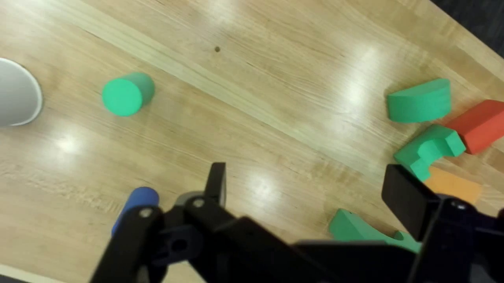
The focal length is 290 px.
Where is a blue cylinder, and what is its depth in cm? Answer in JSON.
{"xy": [144, 197], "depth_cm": 36.3}
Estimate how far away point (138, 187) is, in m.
0.386
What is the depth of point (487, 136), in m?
0.387
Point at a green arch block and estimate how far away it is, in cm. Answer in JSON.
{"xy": [420, 103], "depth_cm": 36.1}
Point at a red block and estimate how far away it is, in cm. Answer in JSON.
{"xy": [478, 125], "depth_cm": 38.2}
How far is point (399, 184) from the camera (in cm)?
14.3
